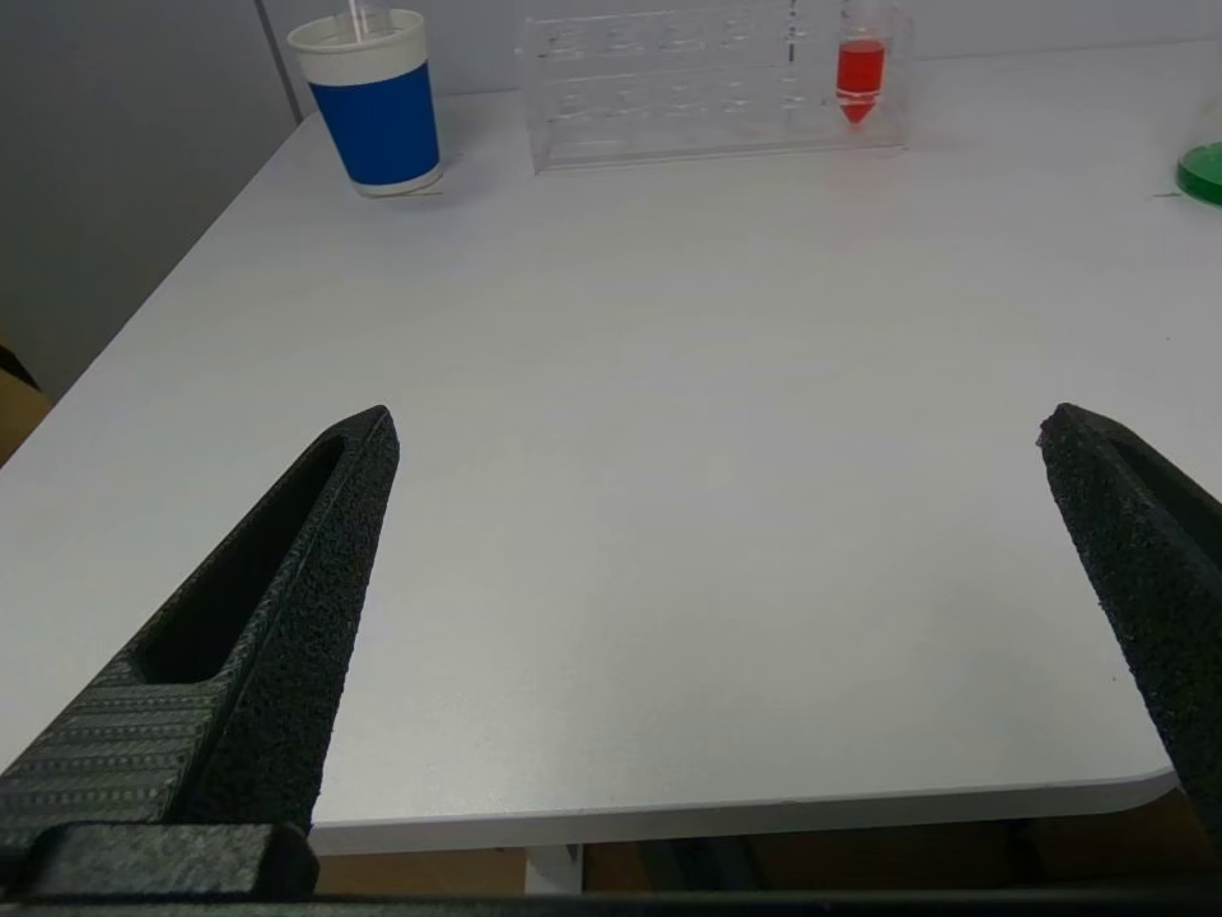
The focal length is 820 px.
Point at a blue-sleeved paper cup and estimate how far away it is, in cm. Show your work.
Position in the image: (364, 59)
Endpoints: (320, 110), (431, 97)
Span in pixels = √((431 - 320)² + (110 - 97)²) = 112 px
Physical span ≈ 6.6 cm
Depth = focal length · physical span / span in pixels = 820 · 6.6 / 112 = 48.3 cm
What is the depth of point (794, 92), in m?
0.56
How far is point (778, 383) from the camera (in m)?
0.35
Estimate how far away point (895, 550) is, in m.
0.27
